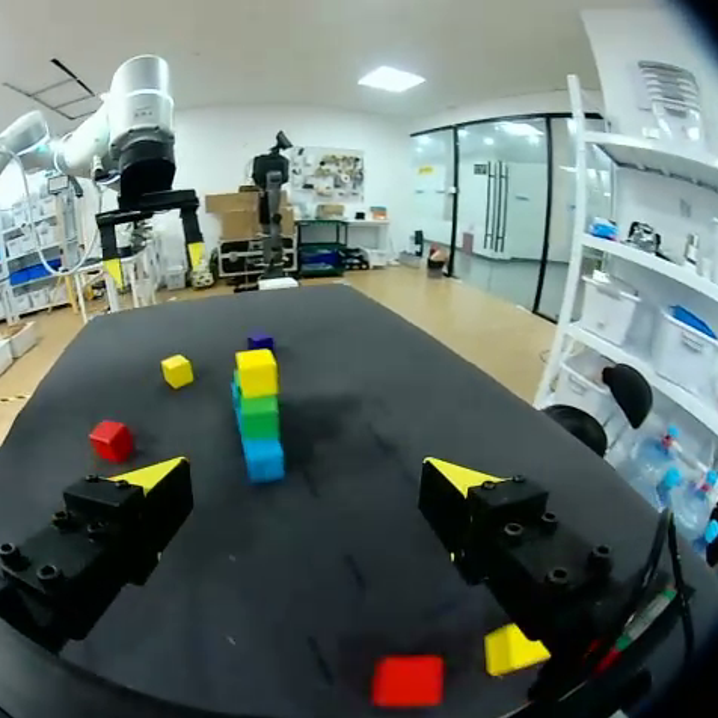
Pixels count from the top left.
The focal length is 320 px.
Operator: How far should the jaws open to grab the yellow cube near (x=255, y=365) in meters? Number only.
Robot: 0.032
Operator: What is the direct line distance between the red cube near (x=112, y=441) and the green cube near (x=258, y=411) in meters? Number only.
Robot: 0.154
